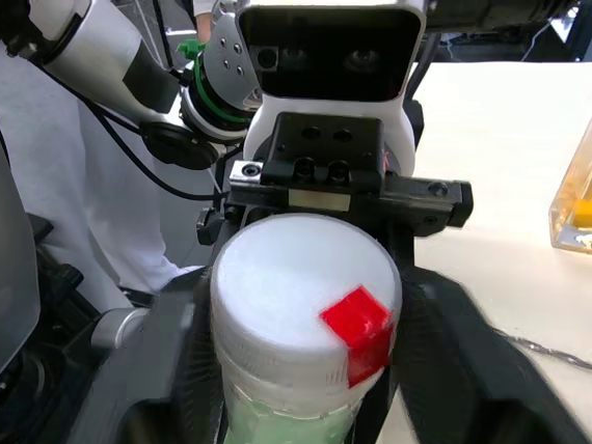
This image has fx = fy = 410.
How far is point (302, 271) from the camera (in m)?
0.08
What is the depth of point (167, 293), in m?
0.07
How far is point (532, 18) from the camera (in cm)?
15.0
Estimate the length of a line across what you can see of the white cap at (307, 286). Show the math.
Real size ≈ 4.3 cm
Opposite edges: (269, 405), (330, 216)
Size in the image = √((330 − 269)² + (405 − 216)²) = 199 px
